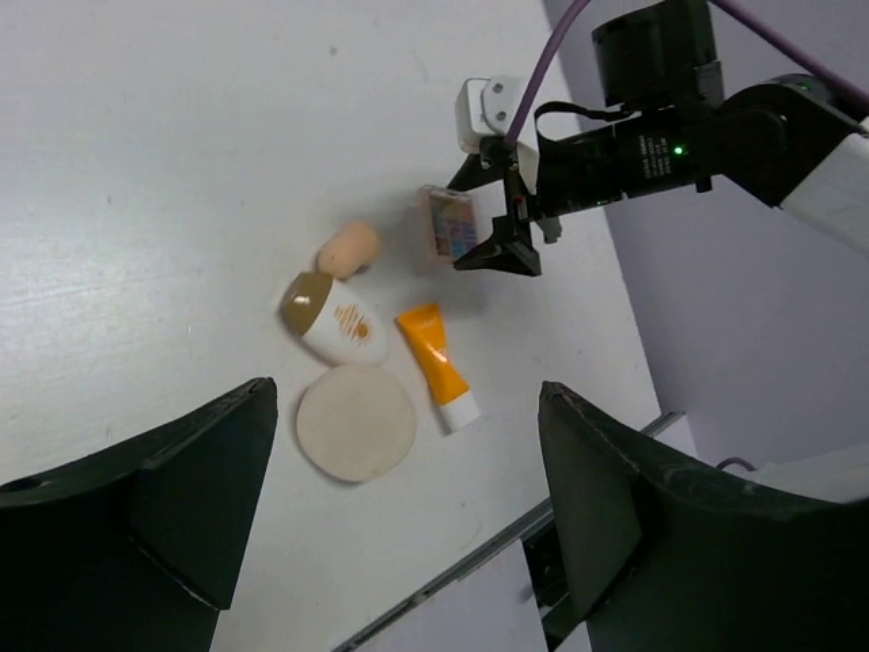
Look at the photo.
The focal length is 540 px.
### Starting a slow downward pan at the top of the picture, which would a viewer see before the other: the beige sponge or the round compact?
the beige sponge

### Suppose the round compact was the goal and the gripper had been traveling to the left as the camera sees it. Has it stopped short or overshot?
stopped short

